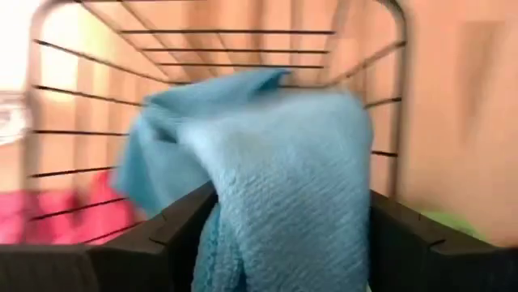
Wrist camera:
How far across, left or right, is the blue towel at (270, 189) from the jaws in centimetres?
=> 0.7 centimeters to the left
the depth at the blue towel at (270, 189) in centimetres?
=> about 7.9 centimeters
